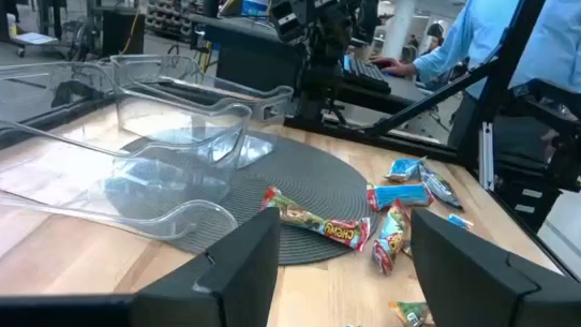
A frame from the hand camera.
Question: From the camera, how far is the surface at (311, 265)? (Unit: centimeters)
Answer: Roughly 29.4 cm.

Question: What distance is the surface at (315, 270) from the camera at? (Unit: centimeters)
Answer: Roughly 29.0 cm.

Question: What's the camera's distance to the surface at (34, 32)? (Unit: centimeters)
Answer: Roughly 311.2 cm.

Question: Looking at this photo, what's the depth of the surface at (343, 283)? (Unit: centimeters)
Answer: Roughly 28.2 cm.

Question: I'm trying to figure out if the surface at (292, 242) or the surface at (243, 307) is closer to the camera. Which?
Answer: The surface at (243, 307).

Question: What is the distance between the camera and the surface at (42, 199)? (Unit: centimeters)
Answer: Roughly 30.6 cm.

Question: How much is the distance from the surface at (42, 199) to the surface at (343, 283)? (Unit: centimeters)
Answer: Roughly 26.4 cm.

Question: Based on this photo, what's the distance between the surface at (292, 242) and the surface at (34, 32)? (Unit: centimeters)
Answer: Roughly 375.4 cm.

